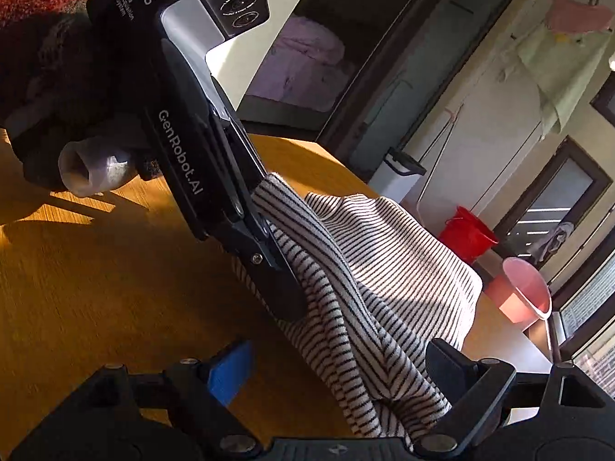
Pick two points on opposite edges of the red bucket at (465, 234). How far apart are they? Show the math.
Physical span ≈ 30.2 cm
Edges: (448, 220), (485, 252)
Span in pixels = √((485 − 448)² + (252 − 220)²) = 49 px
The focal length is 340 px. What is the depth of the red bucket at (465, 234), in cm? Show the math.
Distance = focal length × physical span / span in pixels = 340 × 30.2 / 49 = 209.6 cm
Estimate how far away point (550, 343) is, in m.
1.568
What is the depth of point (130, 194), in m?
0.234
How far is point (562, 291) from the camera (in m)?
1.999
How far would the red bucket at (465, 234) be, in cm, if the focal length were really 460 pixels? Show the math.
Distance = focal length × physical span / span in pixels = 460 × 30.2 / 49 = 283.5 cm
